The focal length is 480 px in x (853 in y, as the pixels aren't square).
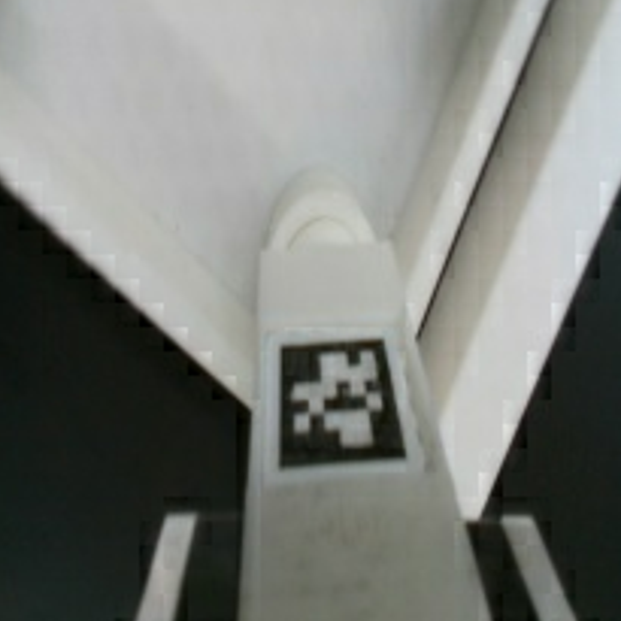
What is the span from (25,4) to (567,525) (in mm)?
206

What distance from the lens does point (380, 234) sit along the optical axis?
0.16 metres

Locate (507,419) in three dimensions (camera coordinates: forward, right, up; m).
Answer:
(0.139, 0.057, -0.018)

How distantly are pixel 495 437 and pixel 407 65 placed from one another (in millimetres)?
69

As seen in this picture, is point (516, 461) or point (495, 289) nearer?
point (495, 289)

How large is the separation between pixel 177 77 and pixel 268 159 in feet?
0.10

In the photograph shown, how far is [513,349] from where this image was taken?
13.6 centimetres

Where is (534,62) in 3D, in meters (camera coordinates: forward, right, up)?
(0.135, 0.063, 0.039)

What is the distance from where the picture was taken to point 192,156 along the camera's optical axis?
5.88 inches

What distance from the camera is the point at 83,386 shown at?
160mm

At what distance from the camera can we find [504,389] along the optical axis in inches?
5.41

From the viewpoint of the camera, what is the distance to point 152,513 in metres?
0.17

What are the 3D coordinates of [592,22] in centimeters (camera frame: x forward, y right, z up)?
(12.3, 7.3, 4.2)

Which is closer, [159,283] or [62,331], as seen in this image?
[159,283]

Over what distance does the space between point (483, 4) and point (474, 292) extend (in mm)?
52

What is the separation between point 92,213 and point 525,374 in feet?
0.41

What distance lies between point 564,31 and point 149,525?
0.15 metres

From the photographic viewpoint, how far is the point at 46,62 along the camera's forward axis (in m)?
0.14

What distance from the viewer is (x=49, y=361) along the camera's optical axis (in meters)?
0.16

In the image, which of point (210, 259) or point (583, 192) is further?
point (210, 259)

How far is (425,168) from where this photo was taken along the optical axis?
151 mm
